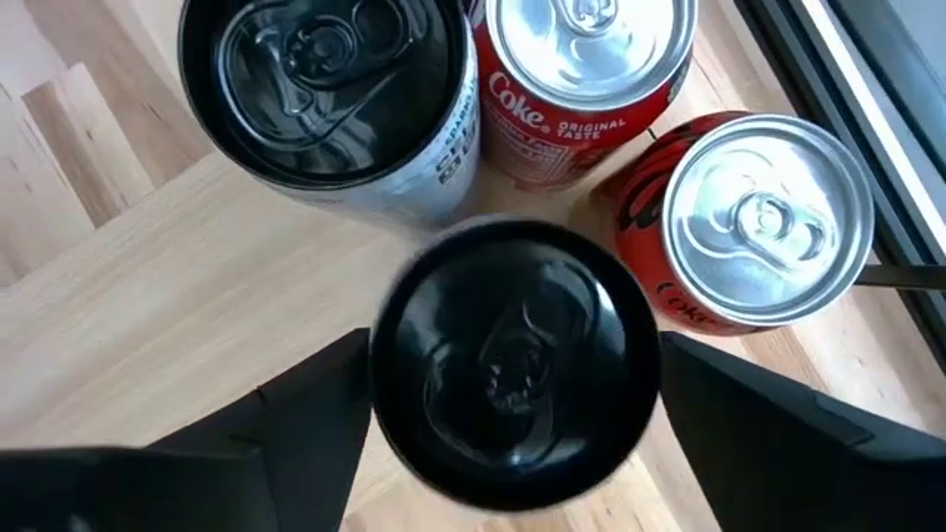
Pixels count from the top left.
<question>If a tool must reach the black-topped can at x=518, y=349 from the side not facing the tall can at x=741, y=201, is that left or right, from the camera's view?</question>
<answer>Left</answer>
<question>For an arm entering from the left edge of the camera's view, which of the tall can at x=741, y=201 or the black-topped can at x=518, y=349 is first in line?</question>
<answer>The black-topped can</answer>
